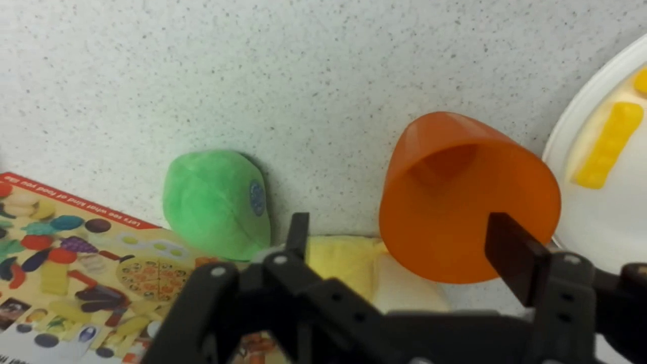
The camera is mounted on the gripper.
Tell me if the green soft toy seen at 214,186 would slide into a 1 in opening without touching the sides. Return JSON.
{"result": false}
Please estimate how far the plate seen at 600,231 lies from the orange cup seen at 463,175. Use inches. No need to be exact. Return JSON.
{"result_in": 5}
What is the distance between the camera and the plate seen at 600,231 in inches? No need to be exact. Return JSON.
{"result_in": 10}
